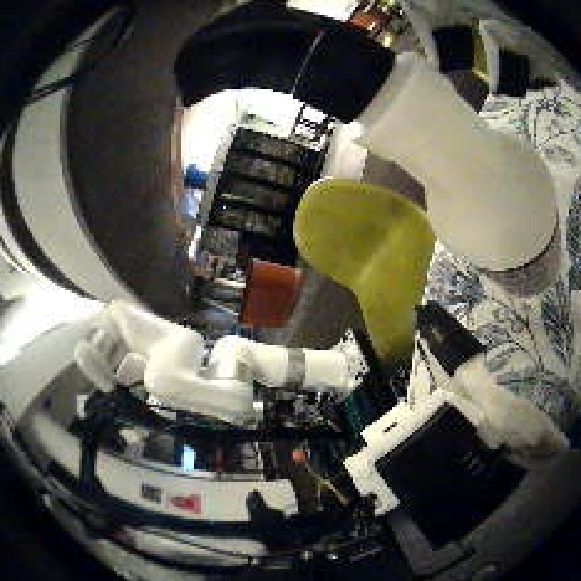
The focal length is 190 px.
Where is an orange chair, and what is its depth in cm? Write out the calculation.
Position in the image: (274, 294)
Edges: (263, 325), (276, 265)
Span in the image = √((276 - 263)² + (325 - 265)²) = 61 px
True span ≈ 98.8 cm
Distance = focal length · true span / span in the image = 190 · 98.8 / 61 = 307.7 cm
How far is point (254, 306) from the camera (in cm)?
283.6
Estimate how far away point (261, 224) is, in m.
3.46
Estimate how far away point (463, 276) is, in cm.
18.7
